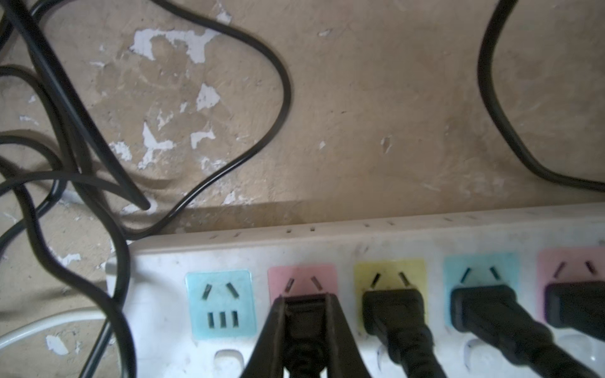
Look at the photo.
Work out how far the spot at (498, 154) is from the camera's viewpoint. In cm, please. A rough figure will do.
The depth is 13 cm.
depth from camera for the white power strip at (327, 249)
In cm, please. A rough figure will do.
I'd estimate 10 cm.
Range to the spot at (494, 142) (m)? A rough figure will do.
Maybe 0.12 m.
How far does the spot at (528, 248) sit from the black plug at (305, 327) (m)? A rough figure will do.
Somewhere around 0.11 m.
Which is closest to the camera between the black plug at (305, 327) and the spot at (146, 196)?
The black plug at (305, 327) is nearer the lens.
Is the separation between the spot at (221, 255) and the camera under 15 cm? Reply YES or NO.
YES
